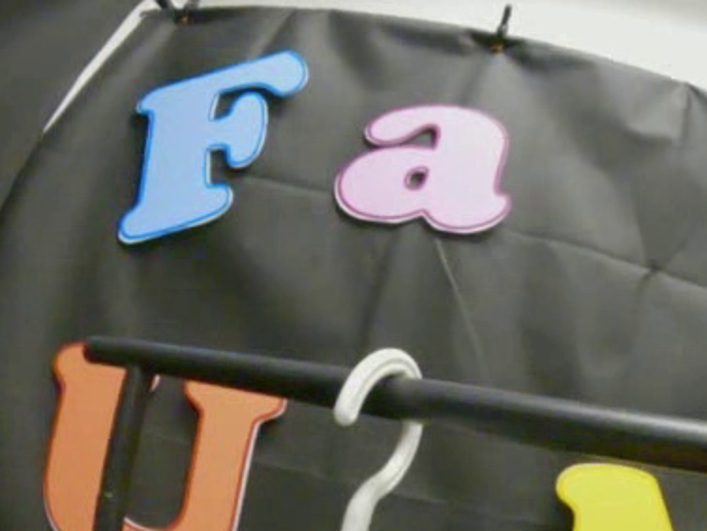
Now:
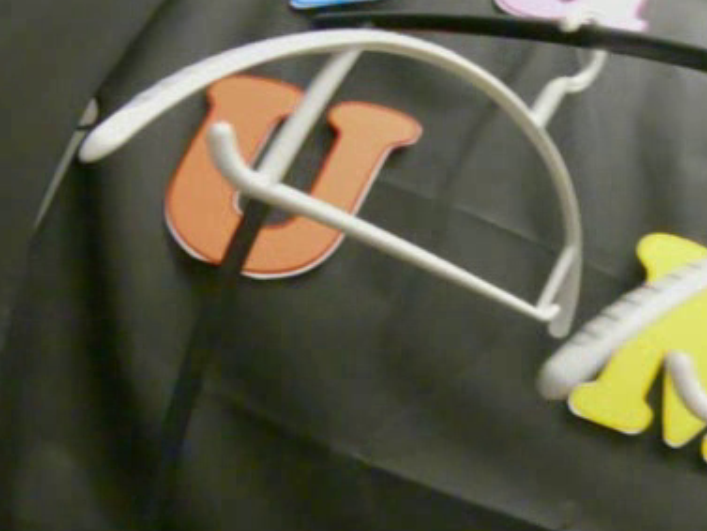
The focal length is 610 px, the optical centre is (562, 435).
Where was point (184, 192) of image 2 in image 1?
[59, 491]
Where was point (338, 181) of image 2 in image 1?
[213, 468]
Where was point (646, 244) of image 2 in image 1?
[564, 481]
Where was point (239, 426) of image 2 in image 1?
out of view
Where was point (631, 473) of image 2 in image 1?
out of view
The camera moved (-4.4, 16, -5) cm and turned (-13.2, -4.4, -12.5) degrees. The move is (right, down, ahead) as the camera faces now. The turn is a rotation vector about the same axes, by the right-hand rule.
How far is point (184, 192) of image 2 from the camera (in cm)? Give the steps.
Same point in image 1: (59, 491)
Lens distortion: too large to triangulate
Depth by eye ~ 57.0 cm
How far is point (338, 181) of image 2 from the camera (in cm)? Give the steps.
Same point in image 1: (213, 468)
Lens distortion: too large to triangulate
Depth by eye ~ 59.3 cm
